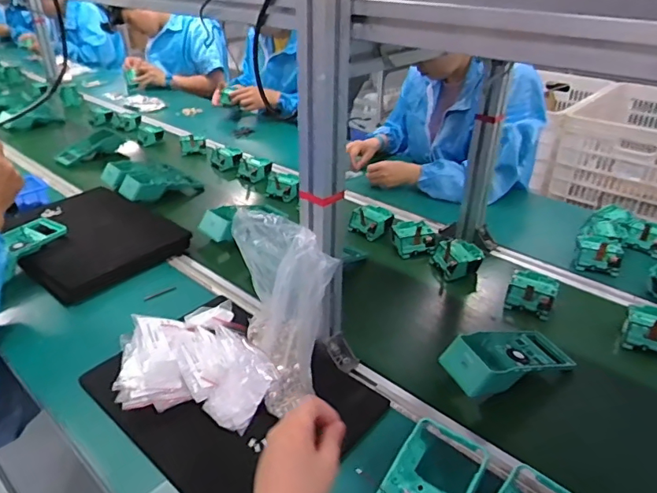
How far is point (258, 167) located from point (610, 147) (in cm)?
102.2

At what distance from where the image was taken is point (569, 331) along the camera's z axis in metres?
0.76

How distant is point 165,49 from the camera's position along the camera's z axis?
6.540 feet

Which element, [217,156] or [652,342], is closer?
[652,342]

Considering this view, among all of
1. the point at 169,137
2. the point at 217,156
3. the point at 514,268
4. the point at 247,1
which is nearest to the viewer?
the point at 247,1

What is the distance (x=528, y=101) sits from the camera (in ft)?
3.60

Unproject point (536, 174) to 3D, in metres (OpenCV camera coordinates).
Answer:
(0.678, -0.235, 1.592)

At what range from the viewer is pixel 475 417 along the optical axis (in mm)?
627

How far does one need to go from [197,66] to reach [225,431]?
5.686 feet

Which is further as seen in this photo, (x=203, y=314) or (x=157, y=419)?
(x=203, y=314)

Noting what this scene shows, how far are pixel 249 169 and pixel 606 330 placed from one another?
0.87 meters

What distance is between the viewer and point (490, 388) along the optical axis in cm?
63.3

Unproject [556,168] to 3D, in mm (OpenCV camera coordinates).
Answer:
(733, -252, 1572)

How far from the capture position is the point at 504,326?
0.79 metres

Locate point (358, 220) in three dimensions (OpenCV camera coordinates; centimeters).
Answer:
(6.2, -5.5, 102.8)

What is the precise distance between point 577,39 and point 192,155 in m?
1.20

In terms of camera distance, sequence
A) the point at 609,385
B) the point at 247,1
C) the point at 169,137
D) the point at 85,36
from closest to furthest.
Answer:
the point at 247,1, the point at 609,385, the point at 169,137, the point at 85,36

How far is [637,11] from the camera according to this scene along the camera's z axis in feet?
1.16

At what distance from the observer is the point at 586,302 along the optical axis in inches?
32.86

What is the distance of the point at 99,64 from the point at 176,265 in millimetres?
1994

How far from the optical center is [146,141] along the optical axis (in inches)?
58.11

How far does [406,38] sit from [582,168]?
4.126 feet
